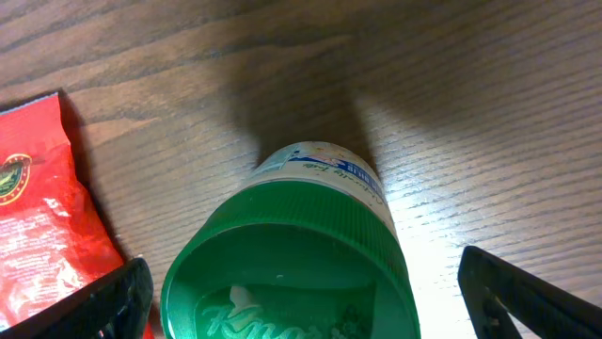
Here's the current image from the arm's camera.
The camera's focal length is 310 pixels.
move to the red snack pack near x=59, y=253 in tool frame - 4.7 inches left / 1.2 inches down / 1.9 inches forward.
